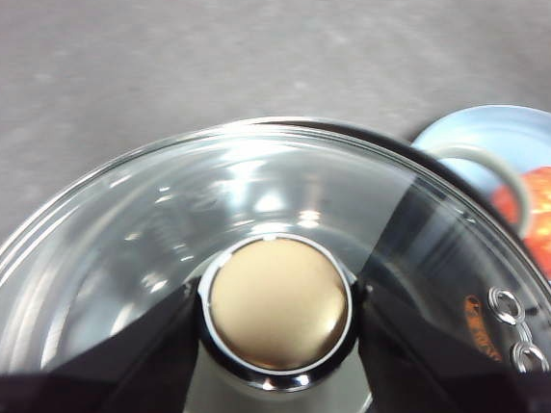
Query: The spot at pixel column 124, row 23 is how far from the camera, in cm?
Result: 46.5 cm
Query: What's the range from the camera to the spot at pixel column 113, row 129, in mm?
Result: 403 mm
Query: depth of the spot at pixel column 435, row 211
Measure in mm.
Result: 191 mm
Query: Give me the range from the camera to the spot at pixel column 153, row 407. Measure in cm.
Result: 8.8 cm
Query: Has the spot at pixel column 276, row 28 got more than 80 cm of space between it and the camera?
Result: No
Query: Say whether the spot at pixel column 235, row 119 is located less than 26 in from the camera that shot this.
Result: Yes
